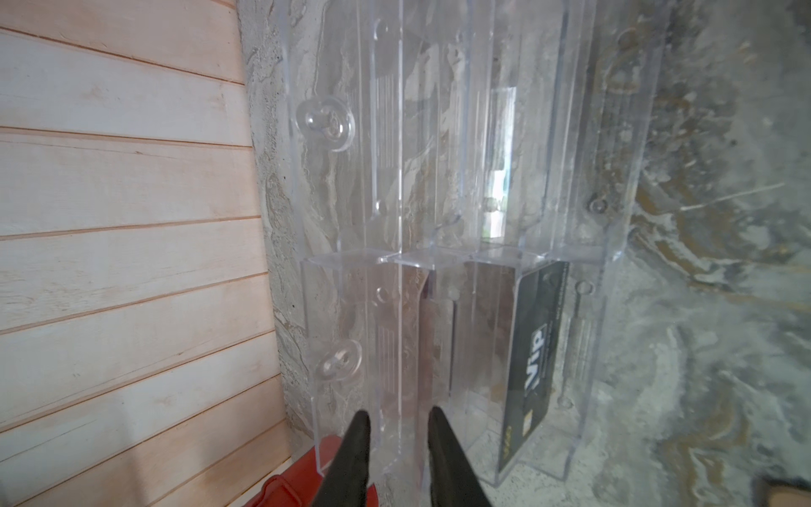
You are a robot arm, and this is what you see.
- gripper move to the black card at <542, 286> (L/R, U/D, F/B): right by 6.2 cm; up by 2.3 cm; forward by 4.2 cm
